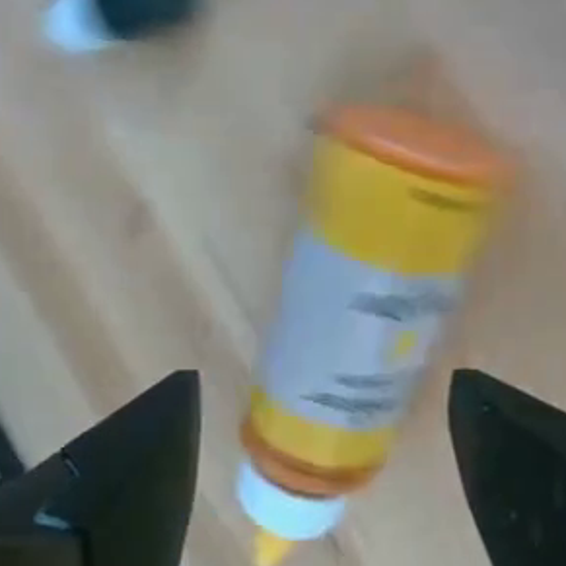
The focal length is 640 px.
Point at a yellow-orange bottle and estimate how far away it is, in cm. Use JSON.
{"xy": [409, 174], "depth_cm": 10.1}
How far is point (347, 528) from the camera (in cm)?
17.4
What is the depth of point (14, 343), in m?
0.245
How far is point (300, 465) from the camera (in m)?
0.128
